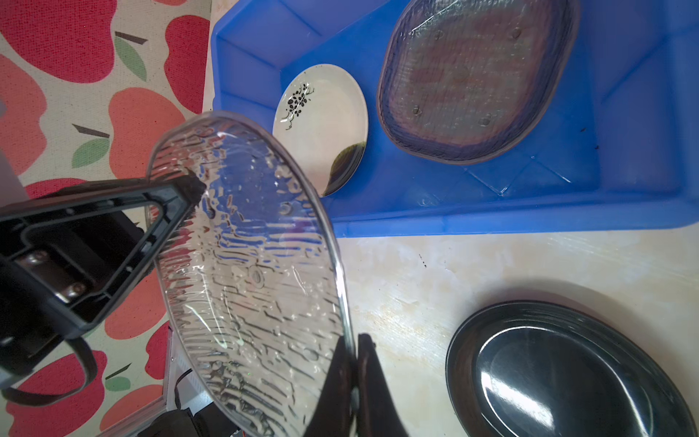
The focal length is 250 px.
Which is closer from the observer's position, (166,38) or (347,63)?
(347,63)

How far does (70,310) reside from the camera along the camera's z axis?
0.123m

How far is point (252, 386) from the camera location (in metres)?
0.145

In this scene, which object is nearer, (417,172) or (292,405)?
(292,405)

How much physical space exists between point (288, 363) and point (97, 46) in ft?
1.962

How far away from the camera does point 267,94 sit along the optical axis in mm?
342

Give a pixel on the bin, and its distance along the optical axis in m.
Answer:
[492,219], 0.140 m

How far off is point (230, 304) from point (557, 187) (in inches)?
9.94

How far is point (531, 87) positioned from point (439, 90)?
0.234 ft

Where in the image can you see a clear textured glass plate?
[246,265]

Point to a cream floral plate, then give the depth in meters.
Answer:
(321,121), 0.316 meters

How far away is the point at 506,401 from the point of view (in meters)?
0.221

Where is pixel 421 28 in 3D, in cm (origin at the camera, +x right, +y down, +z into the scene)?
(6.3, -15.6, 22.6)

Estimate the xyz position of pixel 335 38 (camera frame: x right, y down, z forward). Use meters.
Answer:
(-0.023, -0.200, 0.306)

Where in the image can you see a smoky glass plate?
[472,75]

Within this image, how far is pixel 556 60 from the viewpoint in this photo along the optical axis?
0.551 ft

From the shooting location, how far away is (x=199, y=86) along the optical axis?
0.553 meters

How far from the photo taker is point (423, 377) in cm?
26.5

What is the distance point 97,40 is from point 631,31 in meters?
0.675

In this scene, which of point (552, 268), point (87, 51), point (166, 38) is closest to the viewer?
point (552, 268)

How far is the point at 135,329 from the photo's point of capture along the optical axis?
22.95 inches
